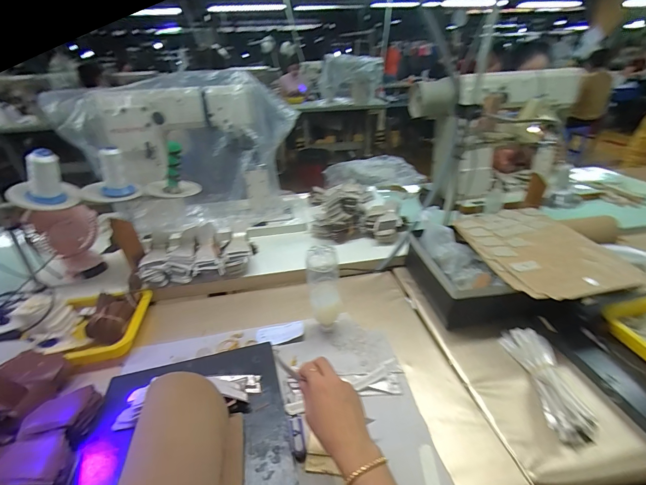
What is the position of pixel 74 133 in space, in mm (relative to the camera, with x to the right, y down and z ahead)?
(-691, -303, 855)

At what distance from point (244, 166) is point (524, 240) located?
823 mm

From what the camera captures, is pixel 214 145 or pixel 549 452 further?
pixel 214 145

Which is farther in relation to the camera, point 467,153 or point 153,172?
point 153,172

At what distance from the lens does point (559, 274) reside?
0.61m

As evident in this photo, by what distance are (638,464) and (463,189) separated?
84.4 centimetres

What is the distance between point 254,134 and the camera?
92.2 centimetres

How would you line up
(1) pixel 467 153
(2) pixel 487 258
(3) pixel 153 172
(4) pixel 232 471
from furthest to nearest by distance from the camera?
(3) pixel 153 172 → (1) pixel 467 153 → (2) pixel 487 258 → (4) pixel 232 471

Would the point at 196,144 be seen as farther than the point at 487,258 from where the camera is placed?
Yes

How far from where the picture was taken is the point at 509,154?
1328mm

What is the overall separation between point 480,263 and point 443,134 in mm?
520

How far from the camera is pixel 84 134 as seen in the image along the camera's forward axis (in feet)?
2.80

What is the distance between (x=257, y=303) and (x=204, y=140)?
1.812 feet

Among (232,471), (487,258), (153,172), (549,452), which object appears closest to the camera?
(232,471)

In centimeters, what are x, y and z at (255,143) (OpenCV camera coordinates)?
(-20.7, -30.4, 94.9)

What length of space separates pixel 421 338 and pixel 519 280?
0.23 meters

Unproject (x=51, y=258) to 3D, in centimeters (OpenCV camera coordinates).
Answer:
(-68.6, 4.0, 77.7)

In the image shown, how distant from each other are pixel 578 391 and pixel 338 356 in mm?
415

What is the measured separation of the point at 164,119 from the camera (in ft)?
2.88

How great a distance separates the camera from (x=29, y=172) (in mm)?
655

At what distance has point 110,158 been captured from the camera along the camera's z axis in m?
0.68

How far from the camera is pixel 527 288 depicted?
1.969 ft

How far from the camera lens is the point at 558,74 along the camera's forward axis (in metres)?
1.00
